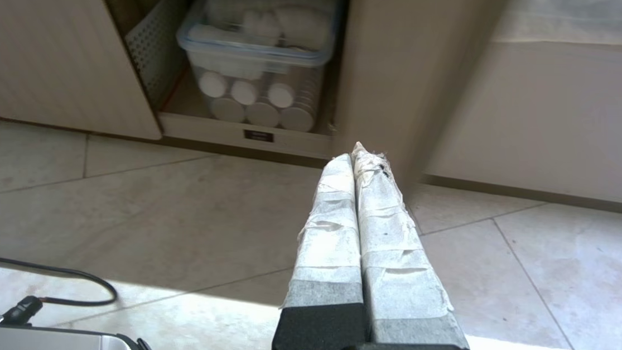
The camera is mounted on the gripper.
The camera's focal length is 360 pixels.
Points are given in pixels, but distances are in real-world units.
**Compute the norm of the vector from the spot at 187,334 to the spot at 23,244. Use a full sentence.**
The distance from the spot at 187,334 to the spot at 23,244 is 41.4 cm.

**Where along the depth axis is the spot at 601,240, counting from the camera? Use a full sentence.**
The camera sees the spot at 601,240 at a depth of 83.5 cm.

**Looking at this photo, what's the depth of the spot at 62,259? Use a full sentence.**
From the viewpoint of this photo, the spot at 62,259 is 74.7 cm away.

**Do you think the spot at 23,244 or the spot at 8,114 is closer to the camera? Use a full sentence.**
Weighing the spot at 23,244 against the spot at 8,114 for camera distance, the nearer is the spot at 23,244.

**Could you tell me how far apart the spot at 601,240 and the spot at 8,114 really are? Use a full sentence.**
Measured in 3D, the distance from the spot at 601,240 to the spot at 8,114 is 148.5 cm.

